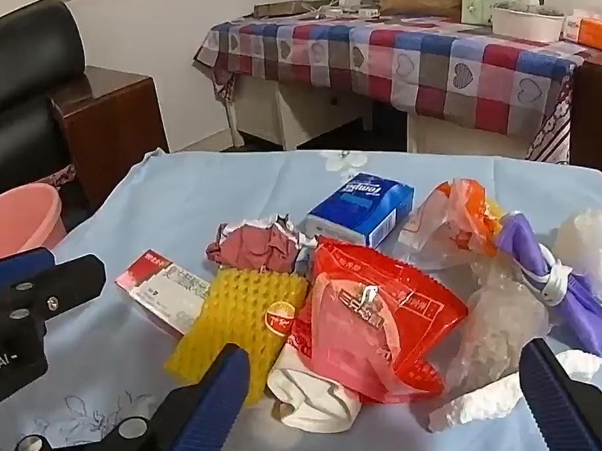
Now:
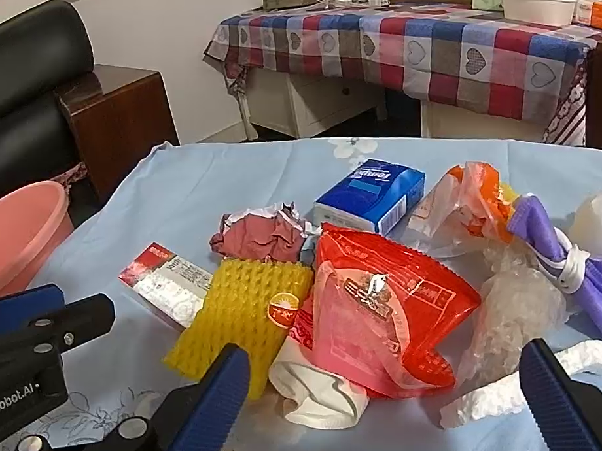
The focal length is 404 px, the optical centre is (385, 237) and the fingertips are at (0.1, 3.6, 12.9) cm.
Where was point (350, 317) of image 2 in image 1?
[345, 327]
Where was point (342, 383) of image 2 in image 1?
[337, 388]
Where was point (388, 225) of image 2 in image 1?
[378, 237]
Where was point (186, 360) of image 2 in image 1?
[186, 366]
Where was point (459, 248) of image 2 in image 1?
[447, 261]
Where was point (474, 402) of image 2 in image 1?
[462, 407]
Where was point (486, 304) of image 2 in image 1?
[473, 316]
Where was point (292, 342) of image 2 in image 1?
[290, 350]
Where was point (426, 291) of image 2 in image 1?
[416, 303]
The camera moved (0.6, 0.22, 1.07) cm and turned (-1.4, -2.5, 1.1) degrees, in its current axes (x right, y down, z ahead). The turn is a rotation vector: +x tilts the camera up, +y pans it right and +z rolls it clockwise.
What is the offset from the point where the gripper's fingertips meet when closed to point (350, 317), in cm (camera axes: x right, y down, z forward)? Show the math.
Same point in image 1: (345, 327)
Lens distortion: small
Corrected for the turn = (345, 327) rotated by (1.4, 2.5, -1.1) degrees = (365, 317)
Disparity in x = 365 - 350 = 15 px
Pixels from centre = 365 - 385 = -20 px
Depth = (focal length × move right - pixels from centre × move ahead) / disparity = (404 × 0.6 - (-20) × 1.07) / 15 = (242.4 - (-21.4)) / 15 = 263.8 / 15 = 17.6 cm
Right of the camera = (x - centre x) × depth / focal length = (350 - 385) × 17.6 / 404 = -1.5 cm
Down from the camera = (y - centre y) × depth / focal length = (317 - 237) × 17.6 / 404 = 3.5 cm
Offset = (right, down, depth) - fingertips = (-1.5, 3.5, 17.6) - (0.1, 3.6, 12.9) = (-1.6, -0.1, 4.7) cm
If I closed now, would that point be between the fingertips? no
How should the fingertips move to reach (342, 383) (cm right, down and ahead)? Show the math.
Same point in image 1: (337, 388)
Lens distortion: small
Corrected for the turn = (337, 388) rotated by (1.4, 2.5, -1.1) degrees = (358, 377)
Disparity in x = 358 - 342 = 16 px
Pixels from centre = 358 - 385 = -27 px
Depth = (focal length × move right - pixels from centre × move ahead) / disparity = (404 × 0.6 - (-27) × 1.07) / 16 = (242.4 - (-28.89)) / 16 = 271.29 / 16 = 17.0 cm
Right of the camera ≈ -1.9 cm
Down from the camera ≈ 6.4 cm
Offset = (right, down, depth) - fingertips = (-1.9, 6.4, 17.0) - (0.1, 3.6, 12.9) = (-2.0, 2.8, 4.1) cm
If I closed now, would that point be between the fingertips? no
